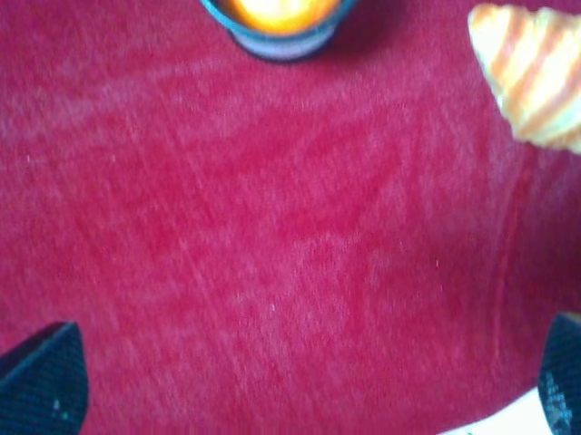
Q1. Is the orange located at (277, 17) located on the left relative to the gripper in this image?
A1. yes

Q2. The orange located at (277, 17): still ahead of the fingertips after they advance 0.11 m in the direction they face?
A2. yes

